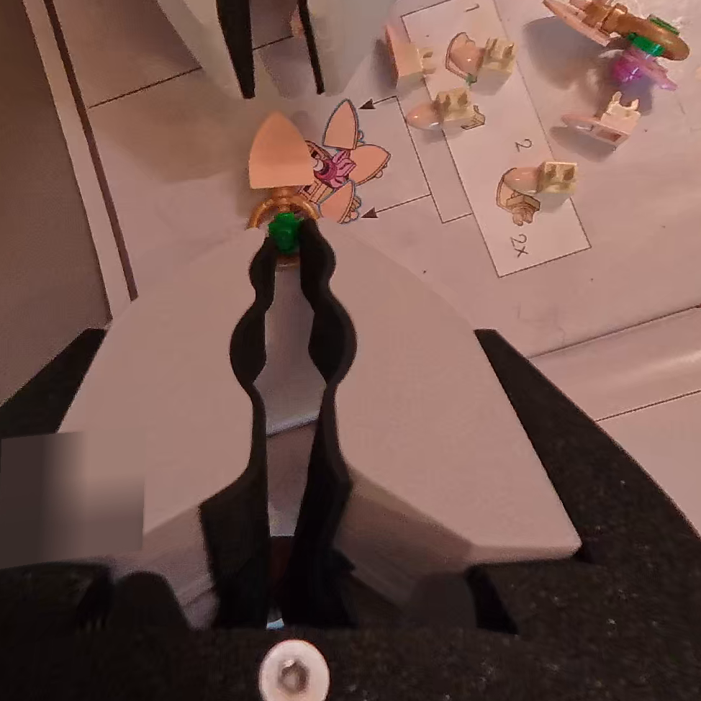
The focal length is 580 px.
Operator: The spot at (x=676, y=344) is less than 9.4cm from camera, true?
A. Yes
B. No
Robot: B. No
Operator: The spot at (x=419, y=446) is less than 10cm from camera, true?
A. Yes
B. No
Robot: A. Yes
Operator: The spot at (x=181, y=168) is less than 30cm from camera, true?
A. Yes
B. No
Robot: A. Yes
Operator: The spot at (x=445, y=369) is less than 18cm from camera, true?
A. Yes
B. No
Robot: A. Yes
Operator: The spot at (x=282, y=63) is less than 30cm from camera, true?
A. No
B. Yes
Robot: B. Yes
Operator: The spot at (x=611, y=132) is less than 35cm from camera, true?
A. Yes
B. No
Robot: A. Yes
